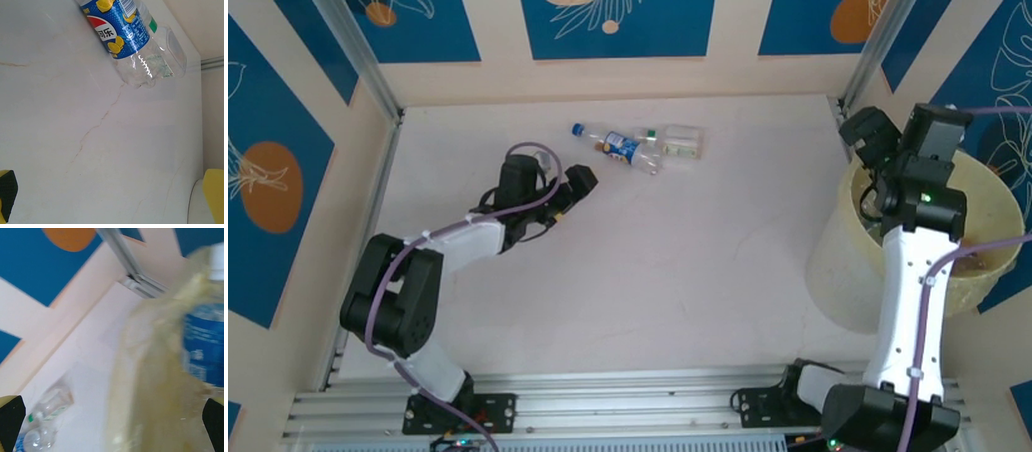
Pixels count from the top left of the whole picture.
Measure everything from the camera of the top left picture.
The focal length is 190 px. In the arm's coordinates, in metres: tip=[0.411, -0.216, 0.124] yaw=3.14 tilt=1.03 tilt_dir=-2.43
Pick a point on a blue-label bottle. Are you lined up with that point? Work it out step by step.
Blue-label bottle: at (117, 28)
Going straight down, the gripper lands at: (10, 162)
Gap right in the picture ≈ 0.090 m
Gap up in the picture ≈ 0.145 m
Picture right, in the arm's axes = (cos(yaw), sin(yaw)) = (cos(3.14), sin(3.14)) = (-1.000, 0.002)
Picture up, in the arm's axes = (-sin(yaw), cos(yaw)) = (-0.002, -1.000)
Move = gap right · picture right + gap up · picture up = 0.090 · (-1.000, 0.002) + 0.145 · (-0.002, -1.000) = (-0.090, -0.145) m
Target = tip + move = (0.411, -0.216) + (-0.090, -0.145) = (0.321, -0.361) m
Length of the move = √((-0.090)² + (-0.145)²) = 0.171 m
Lined up (within 0.02 m)? 0.171 ≥ 0.02, so no
